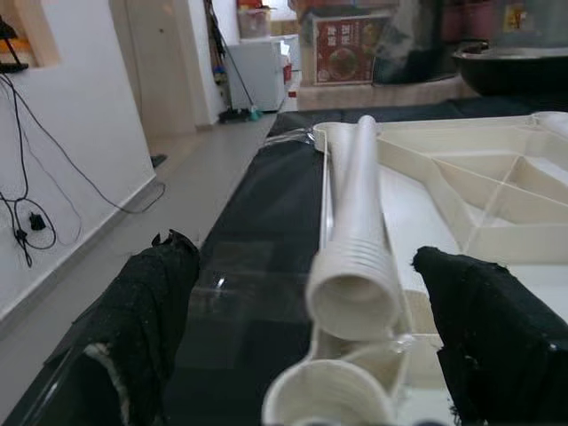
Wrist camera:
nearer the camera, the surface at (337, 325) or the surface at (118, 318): The surface at (118, 318).
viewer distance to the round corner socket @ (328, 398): 16.1 centimetres.
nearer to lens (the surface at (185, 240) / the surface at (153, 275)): The surface at (153, 275).
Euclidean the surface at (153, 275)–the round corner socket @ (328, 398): 11.8 centimetres.
